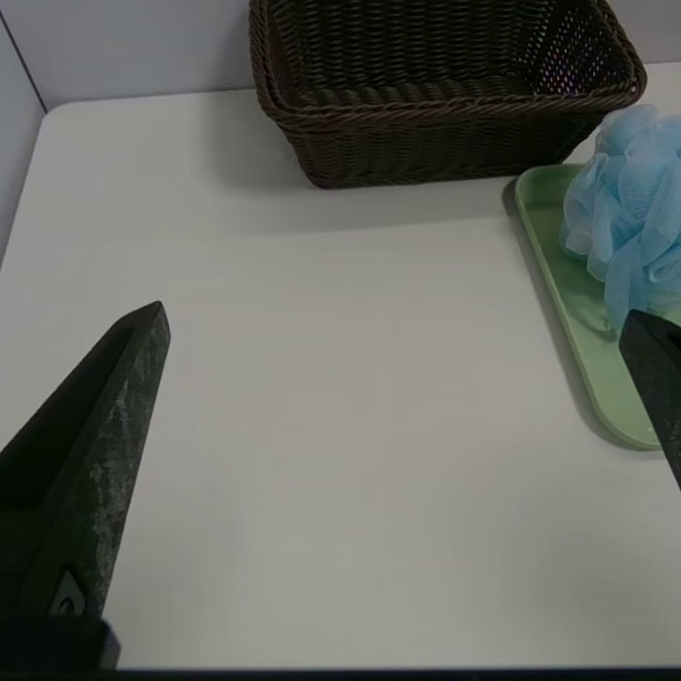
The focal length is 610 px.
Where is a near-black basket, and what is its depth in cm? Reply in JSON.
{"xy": [516, 78], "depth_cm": 59.2}
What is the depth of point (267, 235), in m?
0.50
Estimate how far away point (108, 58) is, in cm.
57.4
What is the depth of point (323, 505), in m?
0.37
